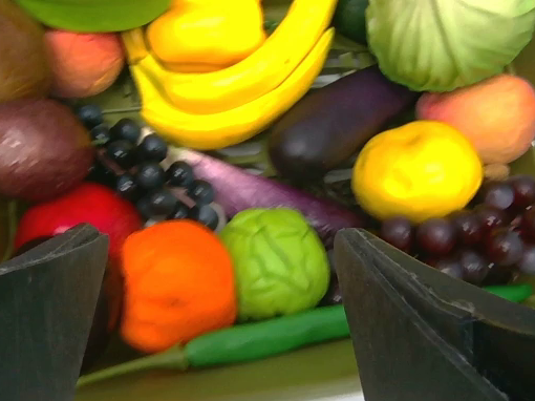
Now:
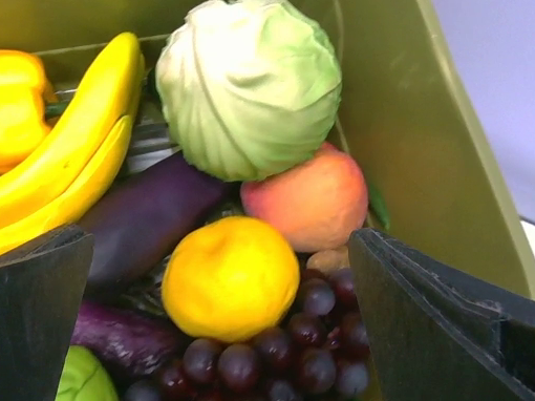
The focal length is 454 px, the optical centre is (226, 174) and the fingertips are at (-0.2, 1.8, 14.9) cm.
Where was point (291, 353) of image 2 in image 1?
[480, 230]
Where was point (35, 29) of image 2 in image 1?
out of view
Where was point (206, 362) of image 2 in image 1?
[405, 230]
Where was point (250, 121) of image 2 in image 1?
[467, 26]
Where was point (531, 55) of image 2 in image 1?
out of view
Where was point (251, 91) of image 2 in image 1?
out of view
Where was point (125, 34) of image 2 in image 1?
out of view
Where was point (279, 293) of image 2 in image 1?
[469, 182]
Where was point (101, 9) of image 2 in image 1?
out of view
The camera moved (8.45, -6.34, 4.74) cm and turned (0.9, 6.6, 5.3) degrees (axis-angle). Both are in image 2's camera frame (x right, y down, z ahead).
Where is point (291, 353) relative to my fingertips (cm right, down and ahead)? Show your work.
Match in image 1: (480, 230)
Lens distortion: small
Corrected for the turn = (480, 230) rotated by (-0.9, -6.6, -5.3) degrees = (420, 214)
Shift in y = 214 − 353 = -139 px
Pixels from centre = 214 − 174 = 40 px
Depth = (focal length × move down − pixels from centre × move ahead) ÷ shift = (454 × (-6.34) − 40 × 4.74) ÷ (-139) = (-2878.36 − 189.6) ÷ (-139) = -3067.96 ÷ (-139) = 22.1 cm
Right of the camera = (x − centre x) × depth ÷ focal length = (291 − 226) × 22.1 ÷ 454 = 3.2 cm
Down from the camera = (y − centre y) × depth ÷ focal length = (353 − 174) × 22.1 ÷ 454 = 8.7 cm
From the fingertips = (right, down, depth) − fingertips = (3.2, 8.7, 22.1) − (-0.2, 1.8, 14.9) = (3.4, 6.9, 7.2) cm
Would the fingertips close on that exact spot? no
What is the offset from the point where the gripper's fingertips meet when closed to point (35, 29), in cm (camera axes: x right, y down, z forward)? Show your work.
Match in image 1: out of view, so can't triangulate
Depth ≈ 26.8 cm
Right of the camera = (x − centre x) × depth ÷ focal length = (35 − 226) × 26.8 ÷ 454 = -11.3 cm
Down from the camera = (y − centre y) × depth ÷ focal length = (29 − 174) × 26.8 ÷ 454 = -8.6 cm
From the fingertips = (right, down, depth) − fingertips = (-11.3, -8.6, 26.8) − (-0.2, 1.8, 14.9) = (-11.1, -10.4, 11.9) cm
Would the fingertips close on that exact spot? no
